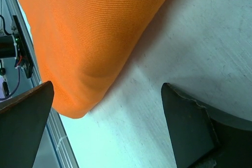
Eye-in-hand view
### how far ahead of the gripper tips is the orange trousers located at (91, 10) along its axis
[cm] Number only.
2.4

